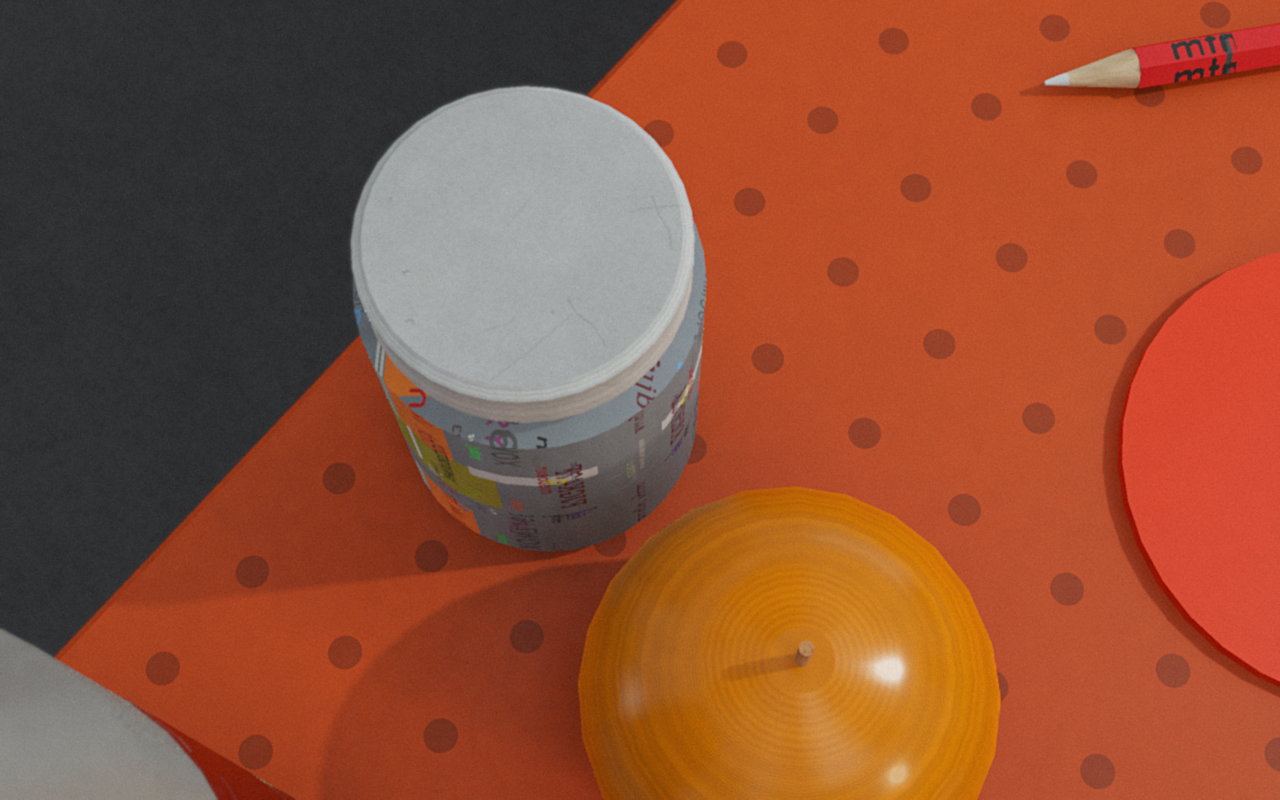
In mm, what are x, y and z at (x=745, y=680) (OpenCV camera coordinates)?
(18, 48, 306)

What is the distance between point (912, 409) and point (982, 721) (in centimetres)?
9.5

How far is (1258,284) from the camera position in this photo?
402mm

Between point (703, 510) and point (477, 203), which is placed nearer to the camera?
point (477, 203)

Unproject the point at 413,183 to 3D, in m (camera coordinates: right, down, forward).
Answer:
(-0.039, -0.037, 0.307)

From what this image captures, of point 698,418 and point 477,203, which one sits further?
point 698,418

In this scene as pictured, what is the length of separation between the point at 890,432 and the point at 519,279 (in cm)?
12.4

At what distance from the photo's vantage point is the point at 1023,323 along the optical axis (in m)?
0.404

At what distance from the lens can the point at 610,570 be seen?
38.6 cm

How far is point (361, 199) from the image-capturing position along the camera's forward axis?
308 mm

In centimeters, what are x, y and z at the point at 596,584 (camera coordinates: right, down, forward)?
(-0.9, 4.0, 38.5)

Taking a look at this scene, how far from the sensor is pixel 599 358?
0.296 meters

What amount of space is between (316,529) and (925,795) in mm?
149

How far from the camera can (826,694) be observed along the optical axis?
1.000ft

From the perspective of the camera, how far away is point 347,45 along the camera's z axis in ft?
4.564

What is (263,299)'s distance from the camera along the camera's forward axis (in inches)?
52.10

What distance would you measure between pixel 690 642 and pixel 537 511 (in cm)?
5.3

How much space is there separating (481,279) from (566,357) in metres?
0.020

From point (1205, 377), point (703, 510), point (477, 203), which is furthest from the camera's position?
point (1205, 377)

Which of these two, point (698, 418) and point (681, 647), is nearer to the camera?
point (681, 647)

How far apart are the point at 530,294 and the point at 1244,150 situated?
201 mm

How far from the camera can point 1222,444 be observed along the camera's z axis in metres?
0.390

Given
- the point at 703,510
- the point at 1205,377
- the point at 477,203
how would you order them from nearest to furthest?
the point at 477,203 → the point at 703,510 → the point at 1205,377
